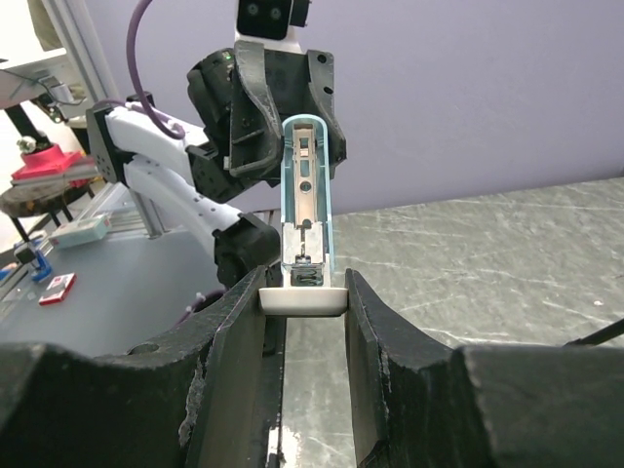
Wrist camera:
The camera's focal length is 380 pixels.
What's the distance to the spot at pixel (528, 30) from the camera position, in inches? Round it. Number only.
26
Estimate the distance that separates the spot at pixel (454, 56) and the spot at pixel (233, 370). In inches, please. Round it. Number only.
29
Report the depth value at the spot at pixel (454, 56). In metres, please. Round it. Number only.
0.69
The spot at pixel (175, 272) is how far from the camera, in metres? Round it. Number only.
0.70
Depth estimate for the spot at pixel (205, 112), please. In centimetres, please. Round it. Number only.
38
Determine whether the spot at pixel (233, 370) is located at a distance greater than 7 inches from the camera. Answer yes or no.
No
